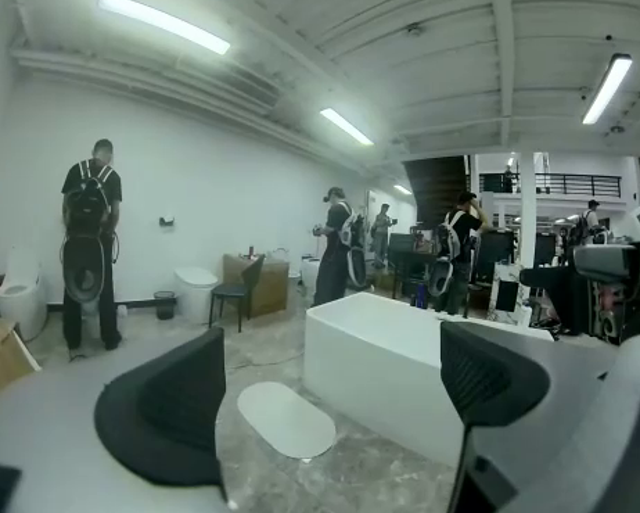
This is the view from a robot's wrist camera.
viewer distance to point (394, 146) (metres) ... 3.3
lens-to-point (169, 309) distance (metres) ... 2.1
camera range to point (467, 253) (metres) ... 2.0
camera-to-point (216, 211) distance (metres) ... 2.7
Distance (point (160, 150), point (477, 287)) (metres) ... 5.0
